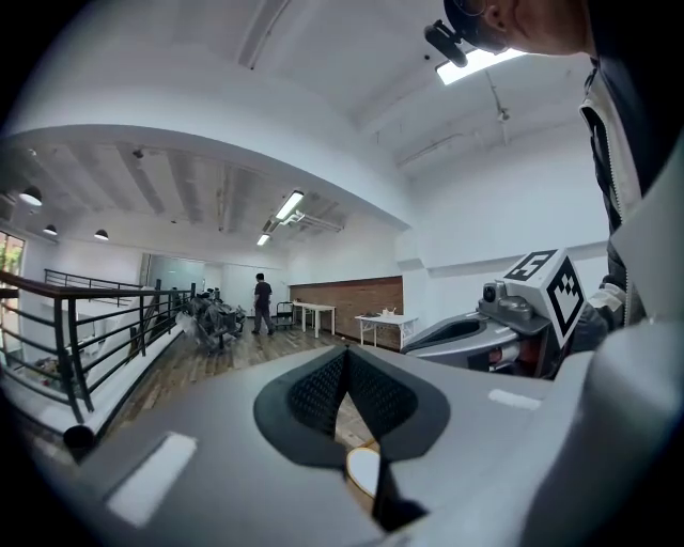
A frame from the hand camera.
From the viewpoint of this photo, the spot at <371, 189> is 1.79 m away.
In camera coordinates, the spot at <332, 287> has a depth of 4.30 m.
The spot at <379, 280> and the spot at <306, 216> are 2.04 m apart.
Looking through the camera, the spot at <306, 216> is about 3.29 m away.
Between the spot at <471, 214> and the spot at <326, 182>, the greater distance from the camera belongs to the spot at <471, 214>.
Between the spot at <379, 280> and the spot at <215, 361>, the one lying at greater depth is the spot at <379, 280>.
